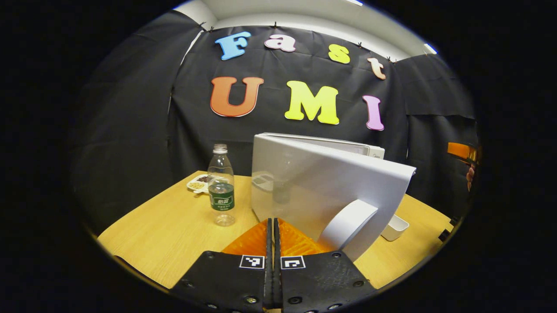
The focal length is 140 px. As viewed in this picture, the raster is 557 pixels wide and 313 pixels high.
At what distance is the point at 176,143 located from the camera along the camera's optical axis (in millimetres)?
655

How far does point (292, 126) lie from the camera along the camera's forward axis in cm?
76.7

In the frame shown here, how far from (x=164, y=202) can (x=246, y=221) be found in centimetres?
28.8

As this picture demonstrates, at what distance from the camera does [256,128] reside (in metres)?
0.734

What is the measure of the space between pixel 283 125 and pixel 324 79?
461 millimetres

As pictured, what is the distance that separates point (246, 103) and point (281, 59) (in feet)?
1.405

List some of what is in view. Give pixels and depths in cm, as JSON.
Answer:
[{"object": "half-open door", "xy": [313, 182], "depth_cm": 15.7}, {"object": "snack dish", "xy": [197, 183], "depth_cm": 48.5}, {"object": "table", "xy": [173, 230], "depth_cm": 21.6}]

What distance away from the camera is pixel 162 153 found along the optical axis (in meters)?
0.582

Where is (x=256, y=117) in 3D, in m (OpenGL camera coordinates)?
(-0.120, 0.244, -0.729)

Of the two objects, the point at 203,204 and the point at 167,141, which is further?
the point at 167,141

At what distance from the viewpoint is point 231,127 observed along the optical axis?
0.708 metres

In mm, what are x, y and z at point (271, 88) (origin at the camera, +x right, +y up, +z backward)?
(-39, 451, -726)

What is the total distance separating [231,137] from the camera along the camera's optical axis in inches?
28.14

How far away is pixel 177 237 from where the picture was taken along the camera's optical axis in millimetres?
198

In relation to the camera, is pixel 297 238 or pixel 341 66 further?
pixel 341 66

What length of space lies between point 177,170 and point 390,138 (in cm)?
146.0

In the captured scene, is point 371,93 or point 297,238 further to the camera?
point 371,93

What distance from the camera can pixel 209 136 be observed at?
68.9 centimetres
